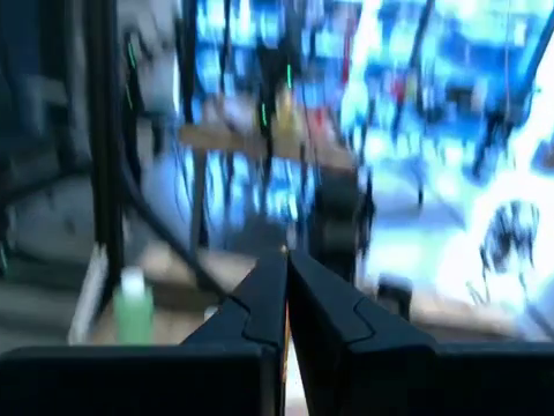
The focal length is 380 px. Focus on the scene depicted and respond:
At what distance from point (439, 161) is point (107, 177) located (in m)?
3.843

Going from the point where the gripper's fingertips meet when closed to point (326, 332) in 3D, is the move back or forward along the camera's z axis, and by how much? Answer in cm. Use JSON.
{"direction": "back", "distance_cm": 4.2}

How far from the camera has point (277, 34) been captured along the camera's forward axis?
2.572 meters

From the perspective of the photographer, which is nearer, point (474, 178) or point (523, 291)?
point (523, 291)

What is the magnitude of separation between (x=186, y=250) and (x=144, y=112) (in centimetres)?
129.7

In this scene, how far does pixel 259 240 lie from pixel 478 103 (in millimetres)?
2882

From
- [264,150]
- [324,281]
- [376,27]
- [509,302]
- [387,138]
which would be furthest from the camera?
[387,138]

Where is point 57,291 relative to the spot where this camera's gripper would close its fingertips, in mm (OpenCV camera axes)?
(-380, 125, 513)

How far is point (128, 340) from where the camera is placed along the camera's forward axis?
0.477m

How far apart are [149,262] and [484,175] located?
4011 mm

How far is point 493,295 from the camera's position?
7.578ft

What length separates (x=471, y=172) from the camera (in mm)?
3932

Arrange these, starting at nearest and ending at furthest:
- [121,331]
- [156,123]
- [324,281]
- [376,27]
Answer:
[324,281] < [121,331] < [156,123] < [376,27]

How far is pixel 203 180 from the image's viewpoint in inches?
66.70

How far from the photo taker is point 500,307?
79.0cm

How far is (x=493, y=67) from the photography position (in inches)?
141.52

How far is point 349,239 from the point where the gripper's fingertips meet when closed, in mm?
346

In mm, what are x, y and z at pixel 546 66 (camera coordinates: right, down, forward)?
(2508, -1319, 3612)

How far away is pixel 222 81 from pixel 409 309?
6.444 feet

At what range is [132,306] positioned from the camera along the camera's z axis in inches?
18.04

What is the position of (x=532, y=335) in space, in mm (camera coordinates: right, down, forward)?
(1329, 664, 2022)

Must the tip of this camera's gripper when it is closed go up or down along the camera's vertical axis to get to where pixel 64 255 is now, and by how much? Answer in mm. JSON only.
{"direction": "down", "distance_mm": 72}

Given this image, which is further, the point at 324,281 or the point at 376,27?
the point at 376,27

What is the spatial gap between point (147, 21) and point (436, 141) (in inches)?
118.04

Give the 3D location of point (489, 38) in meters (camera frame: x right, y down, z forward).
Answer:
(1.939, -1.544, 3.510)

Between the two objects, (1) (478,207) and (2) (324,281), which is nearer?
(2) (324,281)

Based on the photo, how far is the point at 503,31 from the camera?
137.83 inches
